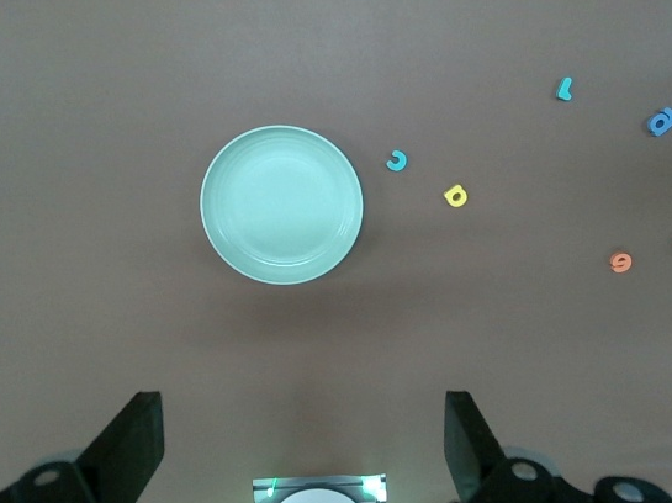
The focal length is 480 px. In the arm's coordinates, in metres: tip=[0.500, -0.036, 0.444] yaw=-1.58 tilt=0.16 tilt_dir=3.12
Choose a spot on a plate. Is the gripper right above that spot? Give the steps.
Plate: pixel (280, 191)
Spot straight below the gripper: (327, 184)
Gap right in the picture ~ -0.058 m
Gap up in the picture ~ -0.009 m
Picture right, in the arm's axes = (cos(yaw), sin(yaw)) = (cos(-1.58), sin(-1.58)) = (-0.009, -1.000)
Picture up, in the arm's axes = (-sin(yaw), cos(yaw)) = (1.000, -0.009)
Move = gap right * picture right + gap up * picture up = -0.058 * (-0.009, -1.000) + (-0.009) * (1.000, -0.009) = (-0.008, 0.058) m
New position = tip + move = (0.500, -0.036) + (-0.008, 0.058) = (0.492, 0.022) m
Distance to move = sqrt((-0.008)**2 + 0.058**2) = 0.059 m
Lined up (within 0.02 m)? 0.059 >= 0.02, so no
